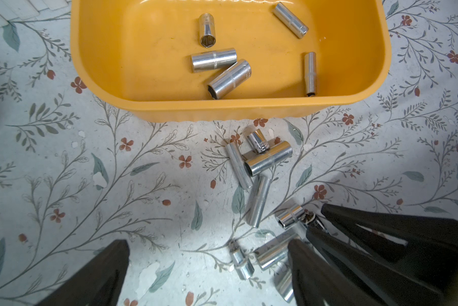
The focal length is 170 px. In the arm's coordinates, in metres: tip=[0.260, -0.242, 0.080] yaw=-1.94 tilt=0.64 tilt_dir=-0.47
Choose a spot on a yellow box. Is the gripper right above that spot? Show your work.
Yellow box: at (134, 39)
Where the gripper would land: (207, 219)
Gap right in the image ≈ -0.082 m
Gap up in the image ≈ 0.181 m
Image right, in the arm's axes = (cos(yaw), sin(yaw)) = (cos(-1.94), sin(-1.94)) = (-0.361, -0.933)
Image up, in the arm's axes = (-sin(yaw), cos(yaw)) = (0.933, -0.361)
Move = gap right · image right + gap up · image up = -0.082 · (-0.361, -0.933) + 0.181 · (0.933, -0.361) = (0.198, 0.011) m
New position = tip + move = (0.260, -0.242) + (0.198, 0.011) = (0.458, -0.231) m
Distance to move = √(0.198² + 0.011²) = 0.198 m
Lined up (within 0.02 m)? 0.198 ≥ 0.02, so no
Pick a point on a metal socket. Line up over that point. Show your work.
Metal socket: at (280, 152)
Where the gripper would land: (207, 219)
Gap right in the image ≈ 0.073 m
Gap up in the image ≈ 0.061 m
Image right, in the arm's axes = (cos(yaw), sin(yaw)) = (cos(-1.94), sin(-1.94)) = (-0.361, -0.933)
Image up, in the arm's axes = (-sin(yaw), cos(yaw)) = (0.933, -0.361)
Move = gap right · image right + gap up · image up = 0.073 · (-0.361, -0.933) + 0.061 · (0.933, -0.361) = (0.031, -0.090) m
New position = tip + move = (0.260, -0.242) + (0.031, -0.090) = (0.291, -0.332) m
Distance to move = √(0.031² + (-0.090)²) = 0.095 m
Lined up before moving (within 0.02 m)? 0.095 ≥ 0.02, so no
